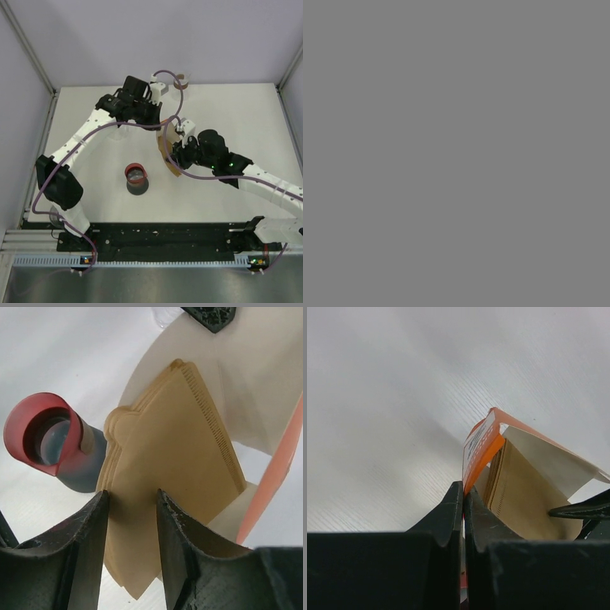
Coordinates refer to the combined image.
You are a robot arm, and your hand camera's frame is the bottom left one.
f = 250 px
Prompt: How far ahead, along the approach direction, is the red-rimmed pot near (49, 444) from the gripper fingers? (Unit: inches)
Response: 4.7

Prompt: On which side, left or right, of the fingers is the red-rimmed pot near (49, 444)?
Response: left

